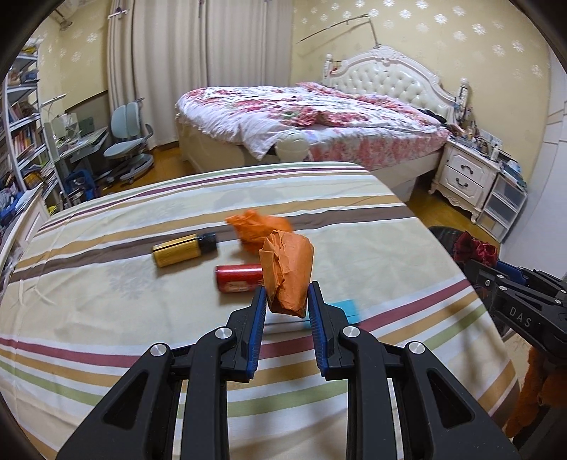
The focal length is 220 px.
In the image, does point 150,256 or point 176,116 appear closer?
point 150,256

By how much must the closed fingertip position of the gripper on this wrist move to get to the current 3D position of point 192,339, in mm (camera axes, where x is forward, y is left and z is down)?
(19, 75, 47)

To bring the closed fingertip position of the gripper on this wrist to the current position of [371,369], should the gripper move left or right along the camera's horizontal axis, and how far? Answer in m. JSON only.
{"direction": "right", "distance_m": 0.027}

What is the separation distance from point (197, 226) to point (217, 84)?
2.812m

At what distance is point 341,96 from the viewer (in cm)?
173.9

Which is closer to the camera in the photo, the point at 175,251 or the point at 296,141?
the point at 175,251

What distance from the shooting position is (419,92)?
4.985ft

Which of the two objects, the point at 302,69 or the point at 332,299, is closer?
the point at 332,299

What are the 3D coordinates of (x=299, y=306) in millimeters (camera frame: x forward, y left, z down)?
(111, -7, 36)

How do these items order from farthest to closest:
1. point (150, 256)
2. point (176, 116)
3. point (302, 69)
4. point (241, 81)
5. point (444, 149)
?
point (302, 69), point (241, 81), point (176, 116), point (444, 149), point (150, 256)

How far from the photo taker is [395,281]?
19.9cm

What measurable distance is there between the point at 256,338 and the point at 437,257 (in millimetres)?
251

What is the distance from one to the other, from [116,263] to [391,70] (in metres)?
2.689

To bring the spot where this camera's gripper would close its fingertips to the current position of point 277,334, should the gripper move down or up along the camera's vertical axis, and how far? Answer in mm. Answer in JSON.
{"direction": "down", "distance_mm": 41}

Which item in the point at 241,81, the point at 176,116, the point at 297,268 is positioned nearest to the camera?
the point at 297,268

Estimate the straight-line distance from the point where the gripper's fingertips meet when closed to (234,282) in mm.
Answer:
60

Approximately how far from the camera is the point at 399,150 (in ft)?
3.126

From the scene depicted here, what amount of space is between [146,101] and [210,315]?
2784 mm

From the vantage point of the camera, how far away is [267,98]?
1147 mm

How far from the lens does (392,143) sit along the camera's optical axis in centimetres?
87.5

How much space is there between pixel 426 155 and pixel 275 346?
1.615 meters

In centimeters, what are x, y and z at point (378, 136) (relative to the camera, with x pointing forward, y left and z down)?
(80.0, -39.3, -43.6)

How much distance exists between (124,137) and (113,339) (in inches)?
97.69

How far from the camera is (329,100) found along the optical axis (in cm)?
121.0

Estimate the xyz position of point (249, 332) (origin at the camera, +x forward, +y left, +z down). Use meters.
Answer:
(0.079, 0.015, 0.037)

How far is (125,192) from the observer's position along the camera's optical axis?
327 mm

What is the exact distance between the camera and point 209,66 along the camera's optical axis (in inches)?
75.72
